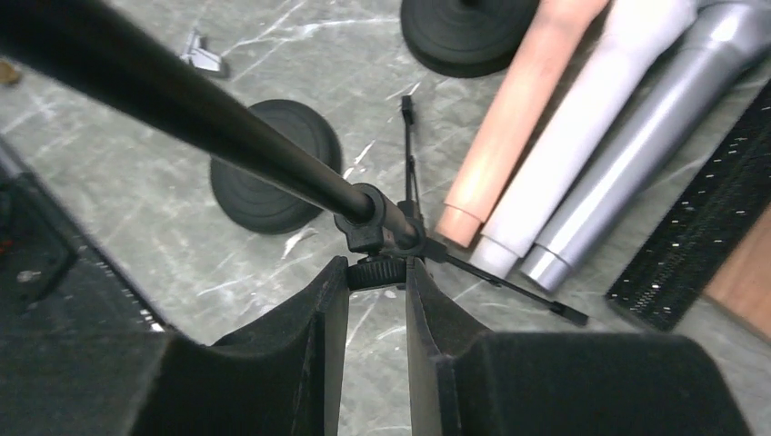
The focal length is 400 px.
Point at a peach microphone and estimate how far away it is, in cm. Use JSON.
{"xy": [534, 93], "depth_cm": 25.9}
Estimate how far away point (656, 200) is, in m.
0.26
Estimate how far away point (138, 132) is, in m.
0.36
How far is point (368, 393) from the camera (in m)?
0.28
